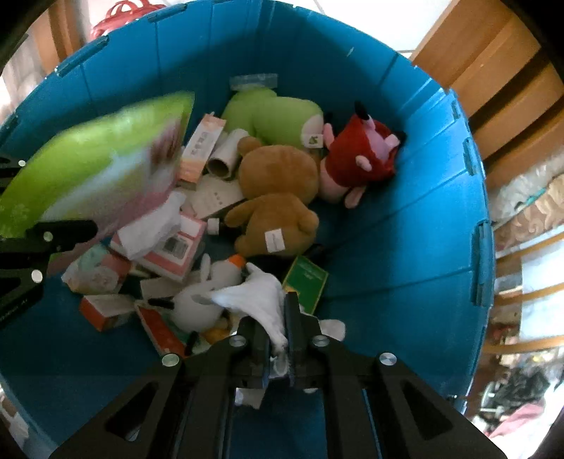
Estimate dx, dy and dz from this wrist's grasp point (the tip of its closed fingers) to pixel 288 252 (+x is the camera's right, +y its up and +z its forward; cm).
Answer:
(1.2, 2.2, 13.4)

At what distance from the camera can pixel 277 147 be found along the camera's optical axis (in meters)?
0.293

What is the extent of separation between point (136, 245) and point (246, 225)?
0.477 ft

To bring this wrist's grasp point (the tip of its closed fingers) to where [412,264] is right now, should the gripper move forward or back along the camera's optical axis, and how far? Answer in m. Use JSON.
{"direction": "forward", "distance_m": 0.027}

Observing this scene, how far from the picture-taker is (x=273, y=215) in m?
0.258

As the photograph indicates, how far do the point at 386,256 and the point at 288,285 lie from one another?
0.399 feet

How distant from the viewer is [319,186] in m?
0.372

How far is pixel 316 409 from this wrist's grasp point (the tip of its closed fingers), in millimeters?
120

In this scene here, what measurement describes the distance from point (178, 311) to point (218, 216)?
0.162 metres

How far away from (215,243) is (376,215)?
24.2cm

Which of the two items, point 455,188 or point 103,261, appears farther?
point 103,261

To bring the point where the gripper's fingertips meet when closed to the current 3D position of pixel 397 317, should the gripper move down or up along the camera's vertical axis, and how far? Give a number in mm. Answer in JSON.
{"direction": "down", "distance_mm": 22}

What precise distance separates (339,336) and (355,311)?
0.095 ft

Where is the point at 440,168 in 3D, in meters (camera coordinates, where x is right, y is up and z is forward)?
(0.170, 0.076, 0.173)

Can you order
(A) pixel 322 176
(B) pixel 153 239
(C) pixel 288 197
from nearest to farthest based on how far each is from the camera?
1. (B) pixel 153 239
2. (C) pixel 288 197
3. (A) pixel 322 176

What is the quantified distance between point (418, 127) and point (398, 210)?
0.173m

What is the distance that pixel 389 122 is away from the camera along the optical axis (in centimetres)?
32.8

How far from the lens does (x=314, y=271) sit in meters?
0.288

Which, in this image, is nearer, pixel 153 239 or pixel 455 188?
pixel 455 188

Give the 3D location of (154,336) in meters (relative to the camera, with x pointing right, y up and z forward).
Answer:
(-0.153, -0.119, 0.220)

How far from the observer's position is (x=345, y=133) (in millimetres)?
290

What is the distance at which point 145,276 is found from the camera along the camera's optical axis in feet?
0.917

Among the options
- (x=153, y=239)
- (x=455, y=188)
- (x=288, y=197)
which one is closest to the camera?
(x=455, y=188)

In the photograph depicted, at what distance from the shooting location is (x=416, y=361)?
100mm

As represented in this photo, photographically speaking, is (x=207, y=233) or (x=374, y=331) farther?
(x=207, y=233)

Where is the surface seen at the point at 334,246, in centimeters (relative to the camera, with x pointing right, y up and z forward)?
(9.2, -1.0, 34.6)

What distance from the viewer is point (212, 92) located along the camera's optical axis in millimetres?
312
